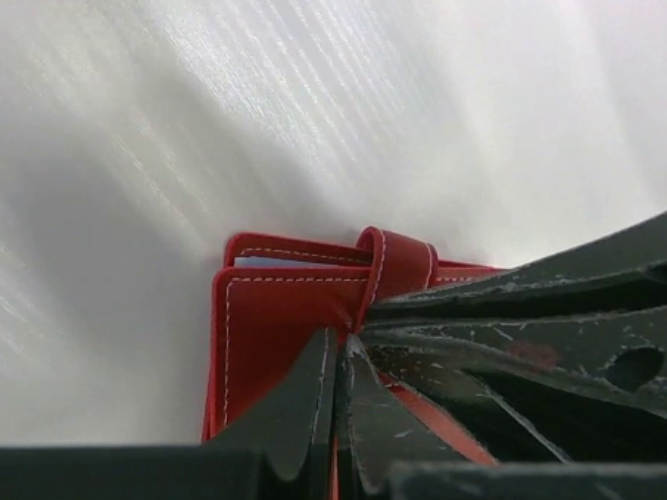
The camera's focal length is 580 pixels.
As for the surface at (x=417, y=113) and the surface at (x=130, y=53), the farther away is the surface at (x=417, y=113).
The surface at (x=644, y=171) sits 262 mm from the camera.
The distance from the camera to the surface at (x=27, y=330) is 123 mm.
